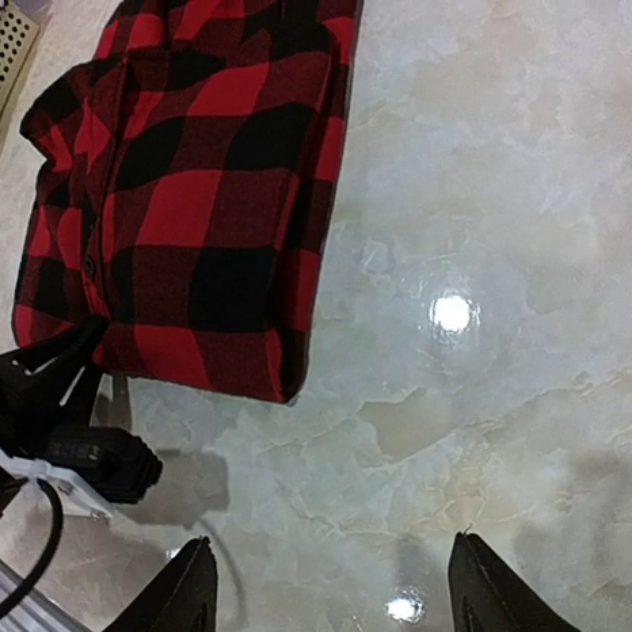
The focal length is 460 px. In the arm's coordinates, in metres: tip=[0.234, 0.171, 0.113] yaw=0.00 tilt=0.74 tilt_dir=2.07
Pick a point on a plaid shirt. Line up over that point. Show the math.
Plaid shirt: pixel (191, 143)
Going straight down, the gripper lands at: (430, 488)
Error right in the image ~ -0.107 m
Error up in the image ~ 0.177 m
Image right, in the arm's axes = (cos(yaw), sin(yaw)) = (cos(0.00), sin(0.00)) = (1.000, 0.000)
Image up, in the arm's axes = (-sin(yaw), cos(yaw)) = (0.000, 1.000)
Move = error right * image right + error up * image up = -0.107 * (1.000, 0.000) + 0.177 * (0.000, 1.000) = (-0.107, 0.177) m
Target = tip + move = (0.234, 0.171) + (-0.107, 0.177) = (0.127, 0.348) m
Length of the move = sqrt((-0.107)**2 + 0.177**2) = 0.207 m
Already lined up (within 0.02 m)? 0.207 >= 0.02, so no
